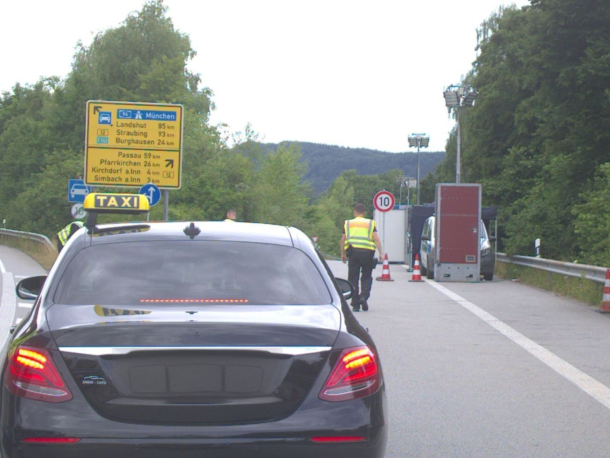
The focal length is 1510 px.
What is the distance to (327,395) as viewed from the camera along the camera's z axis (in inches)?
252

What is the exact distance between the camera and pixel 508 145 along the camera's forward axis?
6054cm

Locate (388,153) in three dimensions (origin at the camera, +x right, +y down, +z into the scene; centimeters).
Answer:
(231, -207, 4184)

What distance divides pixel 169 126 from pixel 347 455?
4600 cm

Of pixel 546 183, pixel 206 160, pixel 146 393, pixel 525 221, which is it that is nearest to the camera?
pixel 146 393

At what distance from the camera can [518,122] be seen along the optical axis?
60283 mm

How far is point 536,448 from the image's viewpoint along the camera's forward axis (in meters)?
10.1

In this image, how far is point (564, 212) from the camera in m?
47.4

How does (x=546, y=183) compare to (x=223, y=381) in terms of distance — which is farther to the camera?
(x=546, y=183)

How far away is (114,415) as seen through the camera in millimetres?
6251

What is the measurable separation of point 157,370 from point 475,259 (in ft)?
116

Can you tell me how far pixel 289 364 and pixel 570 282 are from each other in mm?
30150

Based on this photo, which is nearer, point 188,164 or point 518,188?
point 188,164

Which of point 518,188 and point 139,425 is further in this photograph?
point 518,188

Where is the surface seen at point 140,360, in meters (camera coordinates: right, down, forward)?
(-0.69, 0.55, 6.30)

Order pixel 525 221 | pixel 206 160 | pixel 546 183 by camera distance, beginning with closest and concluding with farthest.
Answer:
pixel 525 221, pixel 546 183, pixel 206 160

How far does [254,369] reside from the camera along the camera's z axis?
639 cm

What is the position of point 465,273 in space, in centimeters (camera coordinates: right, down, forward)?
(440, 122, 4135)

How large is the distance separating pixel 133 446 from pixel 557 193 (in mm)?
50261

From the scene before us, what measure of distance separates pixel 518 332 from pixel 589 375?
5926 mm

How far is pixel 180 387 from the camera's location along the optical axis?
6.34 meters

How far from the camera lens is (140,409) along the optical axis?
627 cm

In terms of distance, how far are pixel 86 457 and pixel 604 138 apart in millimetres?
37569
